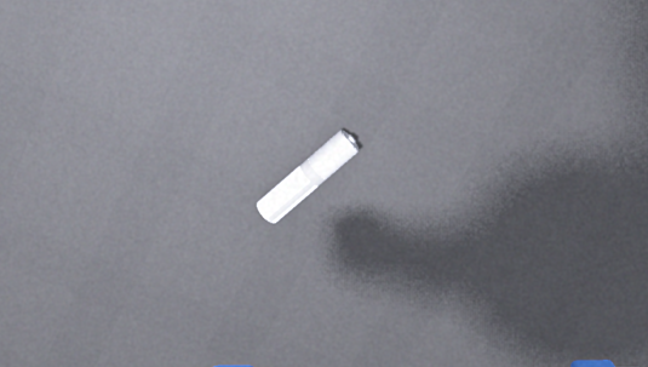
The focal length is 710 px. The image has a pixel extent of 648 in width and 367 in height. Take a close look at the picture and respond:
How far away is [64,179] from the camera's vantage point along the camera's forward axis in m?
0.283

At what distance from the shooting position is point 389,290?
29.5 cm

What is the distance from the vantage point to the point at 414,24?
0.257 meters

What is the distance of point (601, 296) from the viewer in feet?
0.960

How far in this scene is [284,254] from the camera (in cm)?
29.1

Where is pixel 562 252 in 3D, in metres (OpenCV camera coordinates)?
(0.098, 0.028, 0.286)

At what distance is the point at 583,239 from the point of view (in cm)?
28.4

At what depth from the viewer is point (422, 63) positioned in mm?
262

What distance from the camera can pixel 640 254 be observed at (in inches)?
11.25

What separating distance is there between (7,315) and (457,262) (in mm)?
185

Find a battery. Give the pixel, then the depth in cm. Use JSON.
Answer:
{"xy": [308, 176], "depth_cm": 26.8}

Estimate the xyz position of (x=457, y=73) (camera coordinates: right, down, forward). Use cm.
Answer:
(5.0, -4.1, 26.3)

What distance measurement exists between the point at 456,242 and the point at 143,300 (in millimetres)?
130
